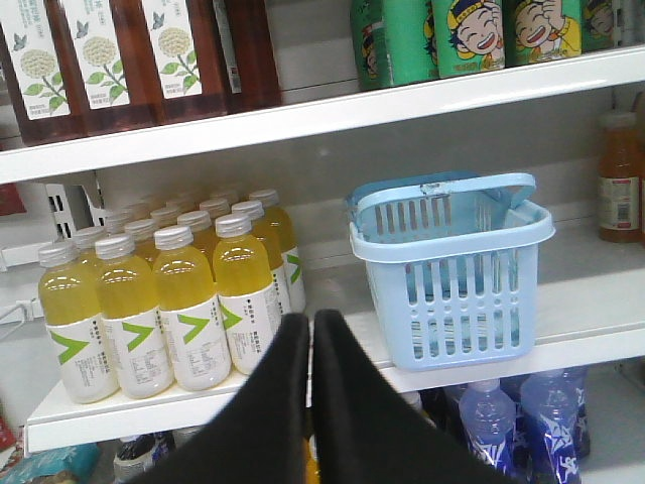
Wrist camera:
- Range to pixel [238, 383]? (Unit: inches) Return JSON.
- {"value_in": 22.4}
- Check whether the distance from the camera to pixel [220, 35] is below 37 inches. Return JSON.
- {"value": true}
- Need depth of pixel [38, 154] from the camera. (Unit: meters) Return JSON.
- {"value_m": 0.474}
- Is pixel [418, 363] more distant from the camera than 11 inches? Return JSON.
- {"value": true}
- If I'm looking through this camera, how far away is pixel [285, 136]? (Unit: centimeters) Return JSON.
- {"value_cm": 48.5}
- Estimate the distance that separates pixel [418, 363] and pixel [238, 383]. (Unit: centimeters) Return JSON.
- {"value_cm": 20.4}
